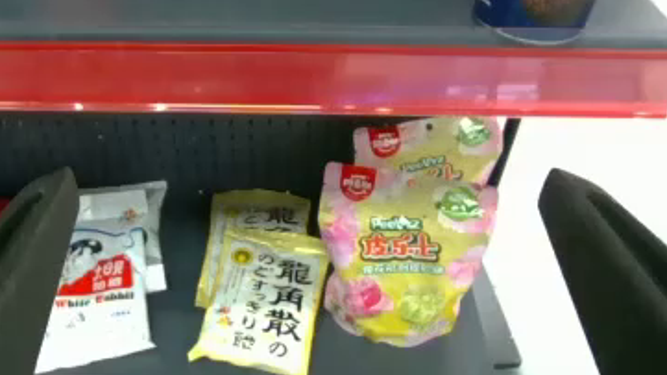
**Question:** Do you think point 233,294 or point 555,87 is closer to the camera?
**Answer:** point 555,87

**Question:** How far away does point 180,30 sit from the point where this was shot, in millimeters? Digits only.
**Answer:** 354

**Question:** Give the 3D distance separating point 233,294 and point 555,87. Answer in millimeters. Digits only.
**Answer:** 446

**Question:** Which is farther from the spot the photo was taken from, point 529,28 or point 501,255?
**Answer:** point 501,255

